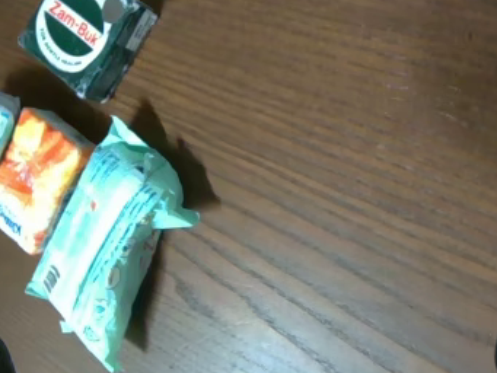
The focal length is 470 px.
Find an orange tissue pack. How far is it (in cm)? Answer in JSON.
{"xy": [37, 174], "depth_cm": 27.2}
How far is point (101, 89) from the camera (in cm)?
27.6
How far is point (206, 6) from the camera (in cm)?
26.3
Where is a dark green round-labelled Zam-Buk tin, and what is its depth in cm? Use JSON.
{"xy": [86, 25], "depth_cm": 26.8}
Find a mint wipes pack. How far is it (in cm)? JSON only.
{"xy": [107, 241], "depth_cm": 24.7}
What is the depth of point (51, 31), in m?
0.28
